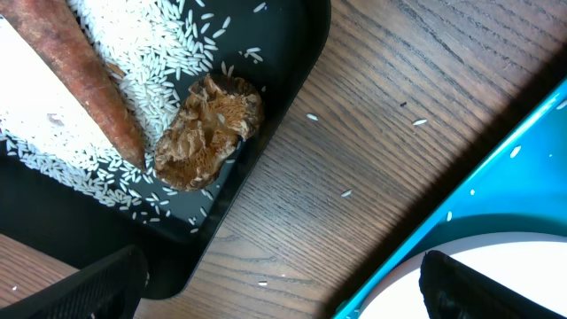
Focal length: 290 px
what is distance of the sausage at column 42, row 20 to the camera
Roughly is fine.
125 millimetres
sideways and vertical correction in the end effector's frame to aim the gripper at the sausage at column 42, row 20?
105 millimetres left, 72 millimetres up
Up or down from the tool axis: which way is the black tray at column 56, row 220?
Down
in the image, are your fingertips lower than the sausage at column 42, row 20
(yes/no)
Yes
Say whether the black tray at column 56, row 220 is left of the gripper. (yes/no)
Yes
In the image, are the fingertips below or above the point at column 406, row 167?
Below
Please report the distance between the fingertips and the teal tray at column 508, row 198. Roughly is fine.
141 millimetres
